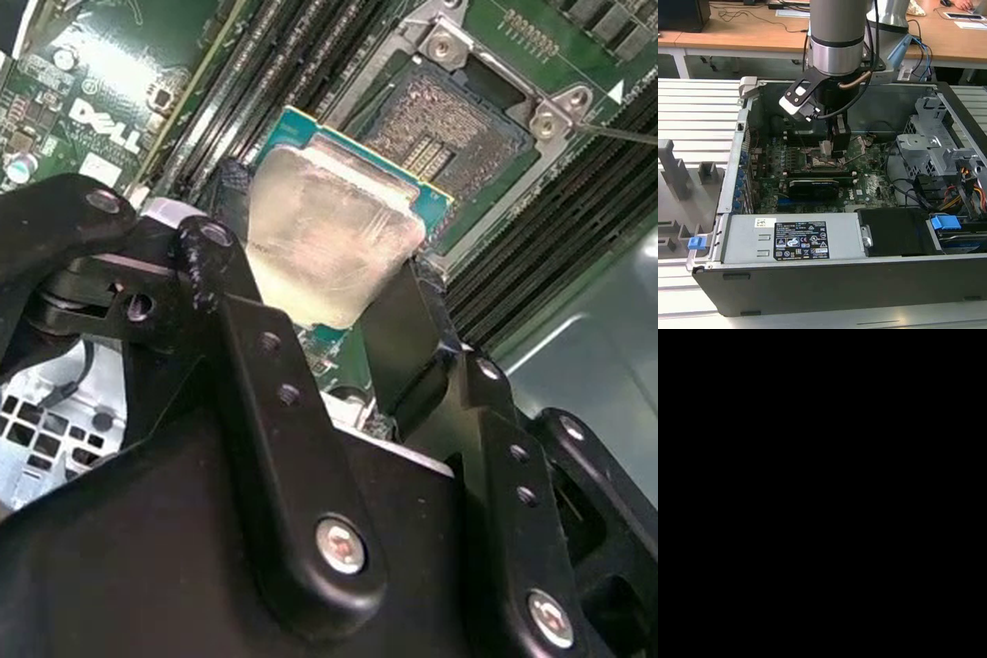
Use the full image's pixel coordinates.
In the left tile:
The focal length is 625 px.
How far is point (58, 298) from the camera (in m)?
0.10
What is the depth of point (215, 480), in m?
0.07
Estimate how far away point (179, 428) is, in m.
0.08
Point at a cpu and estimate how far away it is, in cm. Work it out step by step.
Pixel: (336, 227)
Edge pixels: (249, 186), (392, 271)
Size in the image = √((392 − 249)² + (271 − 186)²) = 166 px
Physical size ≈ 4.0 cm
Distance from the camera = focal length × physical size ÷ size in the image = 625 × 4.0 ÷ 166 = 15.1 cm
